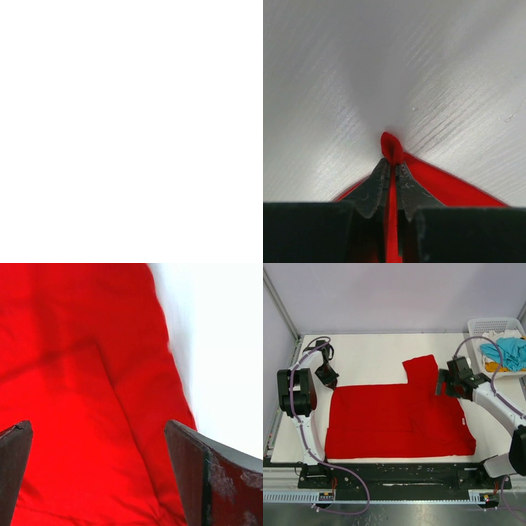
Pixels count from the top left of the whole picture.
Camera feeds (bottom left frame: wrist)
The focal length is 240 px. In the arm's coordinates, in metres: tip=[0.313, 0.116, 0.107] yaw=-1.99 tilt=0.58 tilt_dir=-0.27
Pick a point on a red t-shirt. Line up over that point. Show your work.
Red t-shirt: pixel (56, 372)
Going straight down, the gripper lands at: (108, 385)
Error right in the picture ≈ -0.054 m
Error up in the picture ≈ 0.012 m
Picture right, in the arm's axes = (cos(yaw), sin(yaw)) = (cos(-1.99), sin(-1.99)) = (-0.407, -0.913)
Picture up, in the arm's axes = (-sin(yaw), cos(yaw)) = (0.913, -0.407)
Move = error right * picture right + error up * picture up = -0.054 * (-0.407, -0.913) + 0.012 * (0.913, -0.407) = (0.033, 0.044) m
Target = tip + move = (0.313, 0.116) + (0.033, 0.044) = (0.346, 0.160) m
Length of the move = sqrt(0.033^2 + 0.044^2) = 0.055 m
Lined up already (within 0.02 m)? 0.055 >= 0.02, so no
